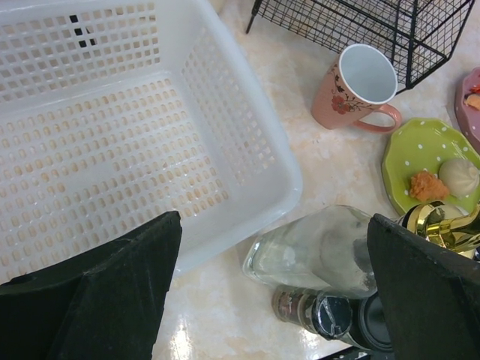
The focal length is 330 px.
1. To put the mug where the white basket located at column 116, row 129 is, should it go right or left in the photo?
left
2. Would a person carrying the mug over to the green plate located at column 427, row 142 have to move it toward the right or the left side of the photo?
right
